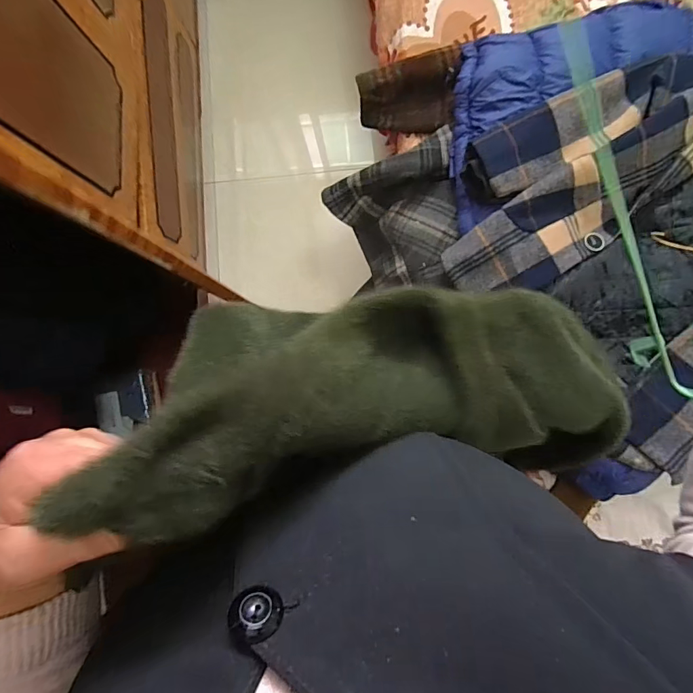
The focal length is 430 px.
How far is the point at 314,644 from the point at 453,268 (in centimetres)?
55.0

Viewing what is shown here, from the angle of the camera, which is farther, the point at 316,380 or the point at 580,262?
the point at 580,262

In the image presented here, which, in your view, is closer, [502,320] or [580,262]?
[502,320]

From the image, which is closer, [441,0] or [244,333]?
[244,333]

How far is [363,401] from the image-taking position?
0.876 feet

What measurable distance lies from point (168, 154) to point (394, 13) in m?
0.607

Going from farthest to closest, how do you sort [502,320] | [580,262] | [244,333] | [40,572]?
[580,262]
[502,320]
[244,333]
[40,572]

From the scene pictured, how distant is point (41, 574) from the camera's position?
0.187 metres

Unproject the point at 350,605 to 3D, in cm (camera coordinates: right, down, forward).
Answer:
(0.2, 11.6, 19.1)

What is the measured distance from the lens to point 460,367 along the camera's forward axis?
332 mm

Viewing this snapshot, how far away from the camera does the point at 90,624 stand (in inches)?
10.79

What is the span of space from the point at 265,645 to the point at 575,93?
0.754m

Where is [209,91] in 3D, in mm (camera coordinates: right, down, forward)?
(-454, -842, 1416)

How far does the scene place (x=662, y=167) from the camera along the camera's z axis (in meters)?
0.612

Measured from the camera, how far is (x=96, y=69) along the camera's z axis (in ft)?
2.610

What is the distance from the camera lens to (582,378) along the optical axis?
0.397 meters

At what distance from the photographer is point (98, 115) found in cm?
80.0

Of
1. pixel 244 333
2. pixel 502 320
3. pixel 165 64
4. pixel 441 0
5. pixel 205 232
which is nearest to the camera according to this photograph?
pixel 244 333

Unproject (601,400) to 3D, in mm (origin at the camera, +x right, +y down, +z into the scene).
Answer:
(243, 51, 408)

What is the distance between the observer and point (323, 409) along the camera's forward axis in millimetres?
243

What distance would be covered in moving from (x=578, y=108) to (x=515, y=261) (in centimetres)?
24.1

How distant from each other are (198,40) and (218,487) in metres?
1.687

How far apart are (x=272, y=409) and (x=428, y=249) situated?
553mm
